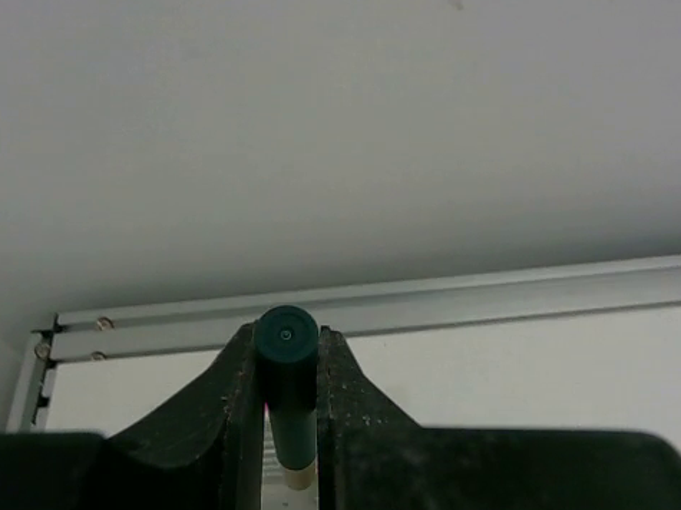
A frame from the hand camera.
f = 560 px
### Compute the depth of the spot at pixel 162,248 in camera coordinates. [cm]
40.4 cm

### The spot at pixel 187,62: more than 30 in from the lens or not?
No

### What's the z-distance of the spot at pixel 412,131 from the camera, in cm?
34.5 cm

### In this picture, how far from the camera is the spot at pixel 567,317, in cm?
39.3 cm

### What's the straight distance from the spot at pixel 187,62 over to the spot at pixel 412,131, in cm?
13.6 cm

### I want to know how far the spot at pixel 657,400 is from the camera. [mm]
354 mm

